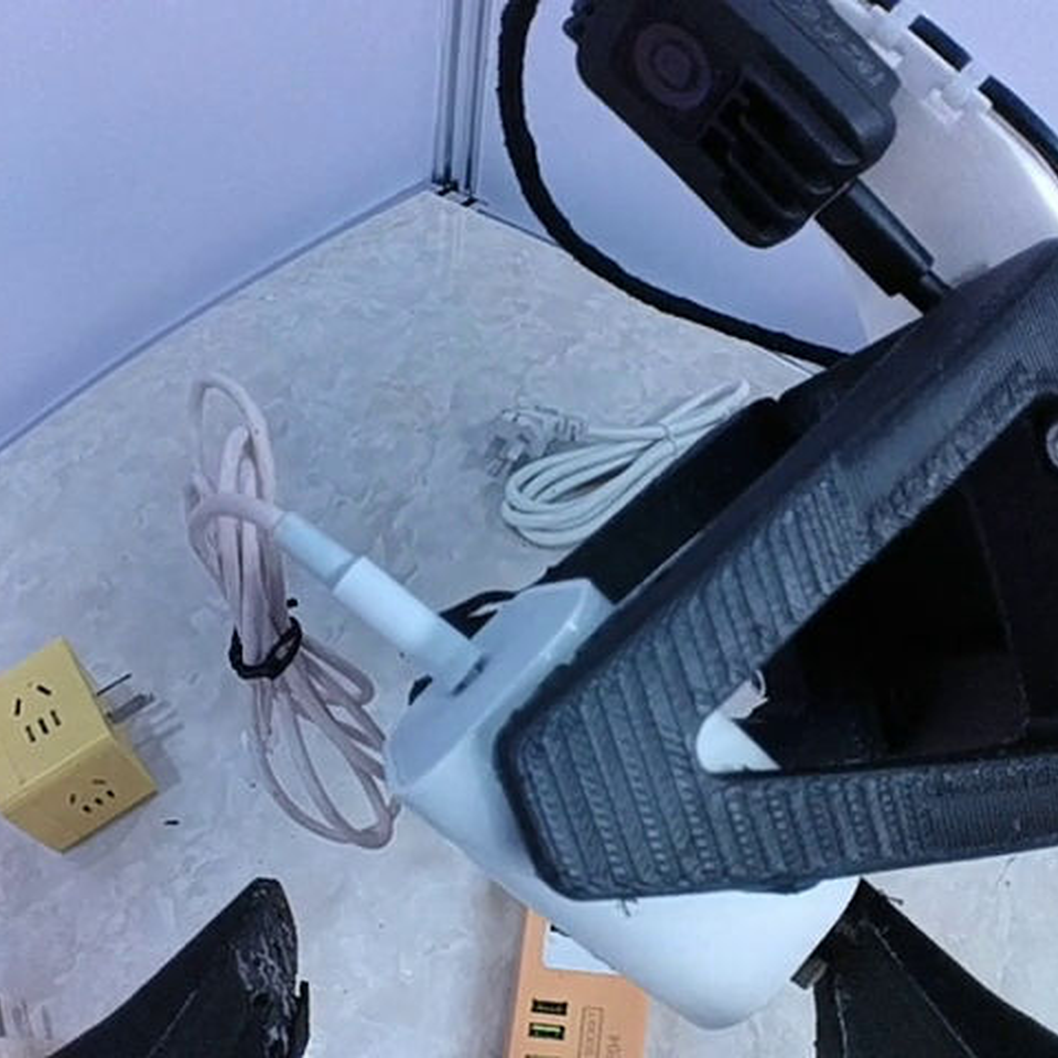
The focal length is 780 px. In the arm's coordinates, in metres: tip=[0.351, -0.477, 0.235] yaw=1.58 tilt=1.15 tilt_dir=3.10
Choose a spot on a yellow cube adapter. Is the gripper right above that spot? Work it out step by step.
Yellow cube adapter: at (60, 772)
Going straight down, the gripper lands at: (549, 916)
Offset right in the image ≈ -0.167 m
Offset up in the image ≈ 0.069 m
Image right, in the arm's axes = (cos(yaw), sin(yaw)) = (cos(1.58), sin(1.58)) = (-0.009, 1.000)
Image up, in the arm's axes = (-sin(yaw), cos(yaw)) = (-1.000, -0.009)
Move = offset right · image right + offset up · image up = -0.167 · (-0.009, 1.000) + 0.069 · (-1.000, -0.009) = (-0.067, -0.168) m
Goal = tip + move = (0.351, -0.477) + (-0.067, -0.168) = (0.284, -0.645) m
Length of the move = √((-0.067)² + (-0.168)²) = 0.181 m
Lined up (within 0.02 m)? 0.181 ≥ 0.02, so no
